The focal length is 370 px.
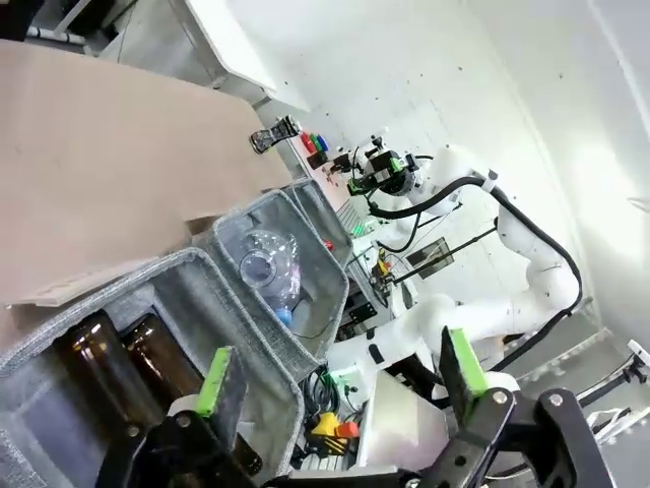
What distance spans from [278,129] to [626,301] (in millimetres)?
3414

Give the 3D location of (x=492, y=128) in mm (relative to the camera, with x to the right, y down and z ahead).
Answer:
(1544, -1117, 3043)

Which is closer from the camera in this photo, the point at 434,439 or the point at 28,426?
the point at 28,426

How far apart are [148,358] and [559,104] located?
3136 millimetres

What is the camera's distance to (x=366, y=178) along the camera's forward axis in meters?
0.758

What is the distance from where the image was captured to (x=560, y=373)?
2.869 metres

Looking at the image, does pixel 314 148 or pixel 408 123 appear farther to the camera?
pixel 408 123

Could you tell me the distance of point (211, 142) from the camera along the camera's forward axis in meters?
0.700

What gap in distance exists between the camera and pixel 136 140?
46.6 centimetres

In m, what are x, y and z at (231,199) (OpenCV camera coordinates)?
(-0.175, -0.093, 0.667)

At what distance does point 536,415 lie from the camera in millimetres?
91

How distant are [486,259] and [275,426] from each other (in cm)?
331.7

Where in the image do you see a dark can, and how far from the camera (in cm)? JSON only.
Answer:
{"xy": [275, 135], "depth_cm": 90.9}

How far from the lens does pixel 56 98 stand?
1.098 feet

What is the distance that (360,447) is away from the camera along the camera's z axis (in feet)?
2.790

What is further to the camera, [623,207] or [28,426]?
[623,207]

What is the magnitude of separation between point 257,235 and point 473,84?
312.3 cm

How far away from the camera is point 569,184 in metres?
2.795
